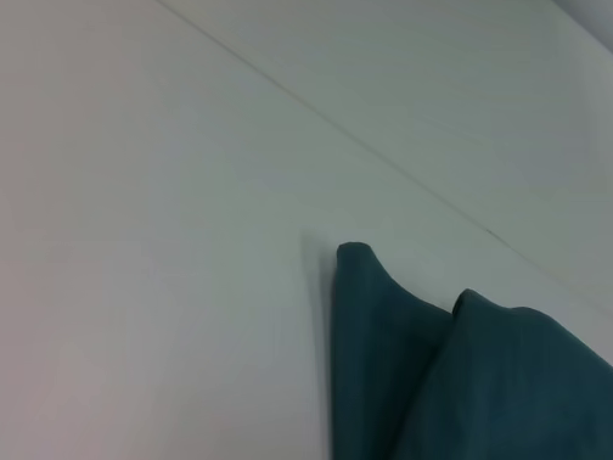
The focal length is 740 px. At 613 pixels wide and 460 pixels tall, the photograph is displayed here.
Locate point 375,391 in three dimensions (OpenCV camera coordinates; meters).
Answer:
(0.022, 0.052, 0.242)

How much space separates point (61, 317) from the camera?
187 mm

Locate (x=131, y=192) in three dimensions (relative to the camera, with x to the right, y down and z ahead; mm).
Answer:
(-53, -11, 229)

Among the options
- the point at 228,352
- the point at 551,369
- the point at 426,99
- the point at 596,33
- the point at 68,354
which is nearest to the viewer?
the point at 68,354

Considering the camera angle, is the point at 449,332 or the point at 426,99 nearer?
the point at 449,332

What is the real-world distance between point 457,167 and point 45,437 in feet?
0.917

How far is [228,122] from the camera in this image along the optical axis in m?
0.285

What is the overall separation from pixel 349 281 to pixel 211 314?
0.214ft

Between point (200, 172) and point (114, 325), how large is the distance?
0.077 metres

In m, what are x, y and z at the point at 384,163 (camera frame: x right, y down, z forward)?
(0.037, -0.031, 0.347)

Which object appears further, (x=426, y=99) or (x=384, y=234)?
(x=426, y=99)

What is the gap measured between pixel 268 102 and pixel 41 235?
138mm

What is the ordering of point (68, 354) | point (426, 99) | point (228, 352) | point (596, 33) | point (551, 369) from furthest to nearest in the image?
1. point (596, 33)
2. point (426, 99)
3. point (551, 369)
4. point (228, 352)
5. point (68, 354)

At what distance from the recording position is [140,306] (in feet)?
0.670

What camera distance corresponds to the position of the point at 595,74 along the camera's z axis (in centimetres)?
76.8

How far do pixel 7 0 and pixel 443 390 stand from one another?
0.195m

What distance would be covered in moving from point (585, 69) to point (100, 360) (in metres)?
0.685

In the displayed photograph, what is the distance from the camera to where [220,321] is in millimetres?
219

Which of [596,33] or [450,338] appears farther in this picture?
[596,33]

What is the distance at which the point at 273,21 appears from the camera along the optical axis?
14.38 inches

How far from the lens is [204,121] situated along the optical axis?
0.276 m

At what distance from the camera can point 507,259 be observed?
365mm

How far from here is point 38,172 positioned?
21.1cm
